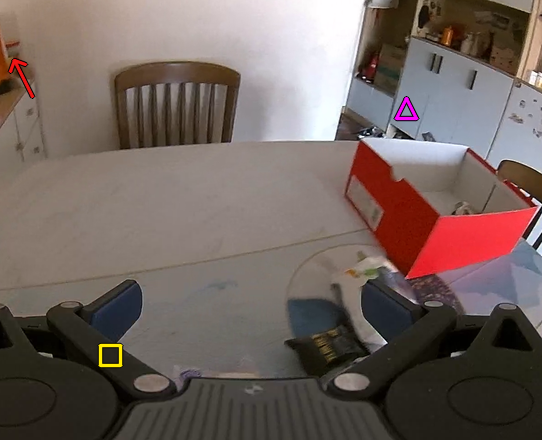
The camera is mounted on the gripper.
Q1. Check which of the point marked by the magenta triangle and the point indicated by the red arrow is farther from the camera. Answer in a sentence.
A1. The point marked by the magenta triangle is further away.

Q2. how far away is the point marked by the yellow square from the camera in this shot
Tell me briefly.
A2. Somewhere near 6.9 centimeters.

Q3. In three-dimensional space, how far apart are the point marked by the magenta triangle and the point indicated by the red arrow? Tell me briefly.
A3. About 262.2 centimeters apart.

